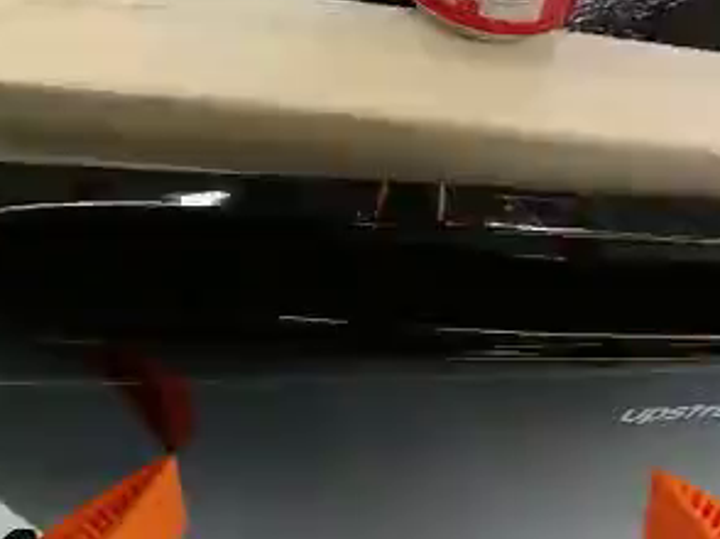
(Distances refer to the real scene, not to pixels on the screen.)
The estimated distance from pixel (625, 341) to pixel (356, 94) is 9.8 cm.
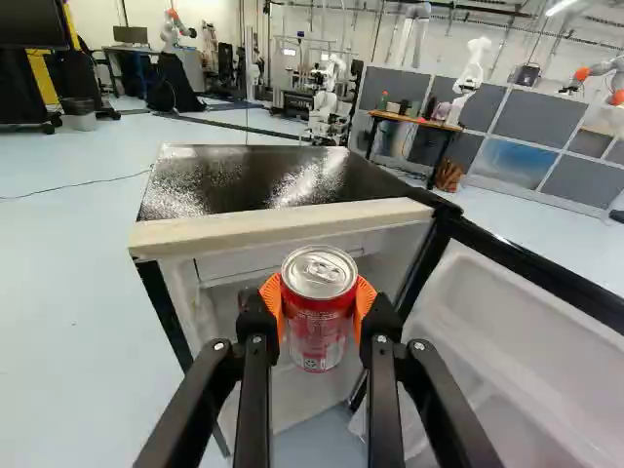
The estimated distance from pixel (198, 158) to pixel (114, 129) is 405.3 cm.
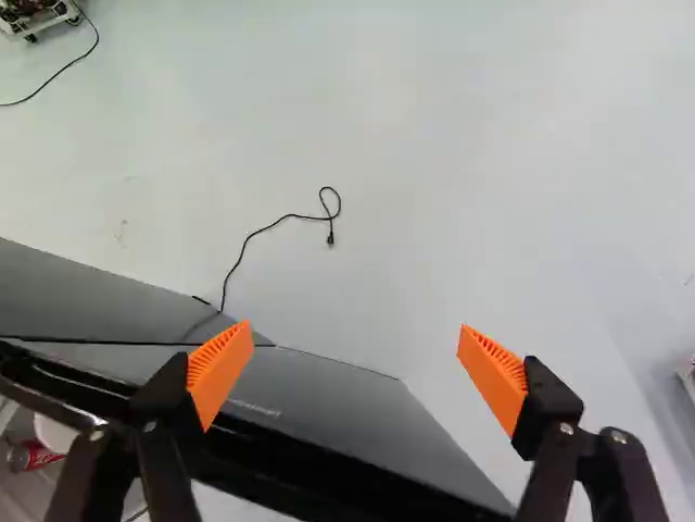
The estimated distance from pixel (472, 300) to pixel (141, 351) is 99.6 cm.
